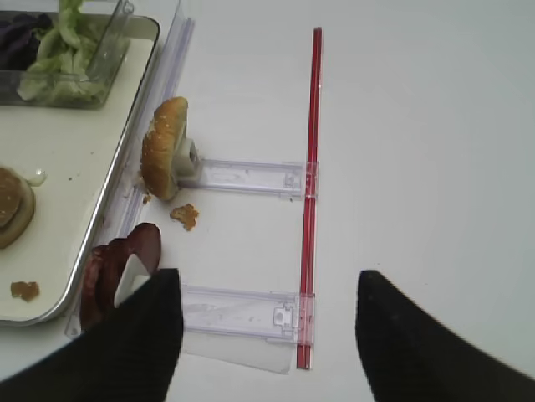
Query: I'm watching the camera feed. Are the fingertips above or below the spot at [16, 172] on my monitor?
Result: below
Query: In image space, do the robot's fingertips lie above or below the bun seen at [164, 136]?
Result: below
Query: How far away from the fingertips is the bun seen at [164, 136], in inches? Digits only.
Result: 9.3
